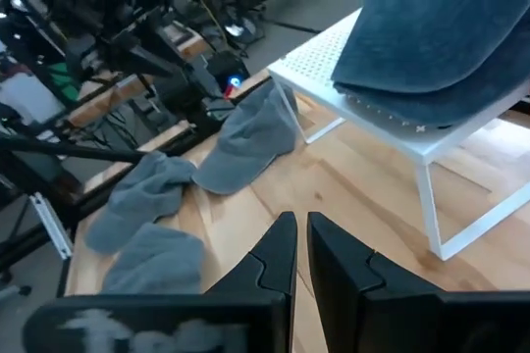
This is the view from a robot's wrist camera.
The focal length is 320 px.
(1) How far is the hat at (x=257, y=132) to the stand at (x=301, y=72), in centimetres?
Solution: Looks like 16.9 centimetres.
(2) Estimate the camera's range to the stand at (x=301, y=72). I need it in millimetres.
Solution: Roughly 436 millimetres from the viewpoint.
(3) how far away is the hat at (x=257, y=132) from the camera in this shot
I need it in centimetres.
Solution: It's 57.6 centimetres away.
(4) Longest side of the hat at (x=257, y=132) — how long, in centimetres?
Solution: 21.4 centimetres or so.
